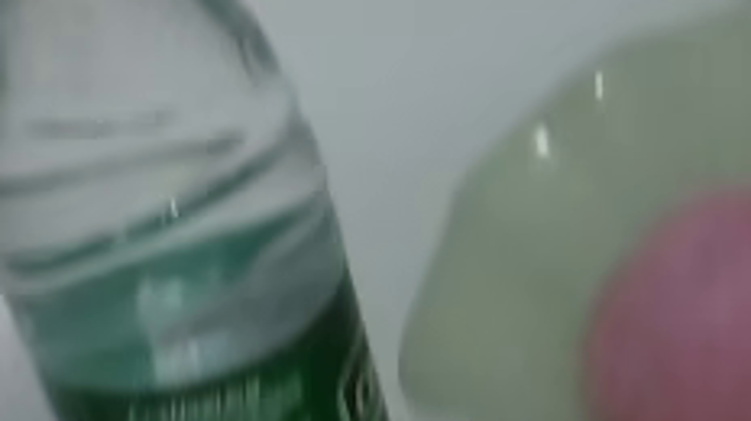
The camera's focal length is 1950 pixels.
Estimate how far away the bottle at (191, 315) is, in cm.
34.0
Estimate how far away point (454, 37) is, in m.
0.61
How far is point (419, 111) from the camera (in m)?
0.57
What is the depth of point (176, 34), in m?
0.32
